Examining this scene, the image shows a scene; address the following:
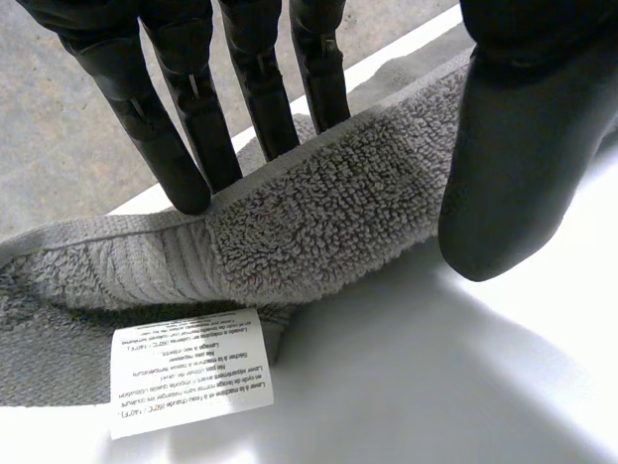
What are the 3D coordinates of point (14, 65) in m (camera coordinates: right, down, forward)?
(-0.407, -0.230, 0.537)

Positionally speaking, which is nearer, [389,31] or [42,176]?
[42,176]

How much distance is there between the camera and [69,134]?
58.4 centimetres

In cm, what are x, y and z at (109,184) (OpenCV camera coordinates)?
(-31.9, -7.6, 62.3)

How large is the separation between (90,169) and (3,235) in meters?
0.161

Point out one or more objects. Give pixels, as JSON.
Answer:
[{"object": "white care label", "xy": [190, 375]}, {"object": "towel", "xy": [331, 216]}]

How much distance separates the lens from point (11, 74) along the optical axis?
1.766ft

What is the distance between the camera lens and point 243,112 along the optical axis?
2.196ft

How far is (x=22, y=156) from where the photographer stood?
570mm

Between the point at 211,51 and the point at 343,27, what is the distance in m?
0.240

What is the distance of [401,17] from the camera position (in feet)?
2.381

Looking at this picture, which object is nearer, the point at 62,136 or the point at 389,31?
the point at 62,136

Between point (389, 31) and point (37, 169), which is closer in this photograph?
point (37, 169)

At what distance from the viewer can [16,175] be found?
574 mm

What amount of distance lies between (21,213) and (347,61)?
594mm

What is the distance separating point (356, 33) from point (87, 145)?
1.624 feet

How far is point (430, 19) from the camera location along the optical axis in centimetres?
74.7

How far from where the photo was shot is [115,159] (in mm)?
617
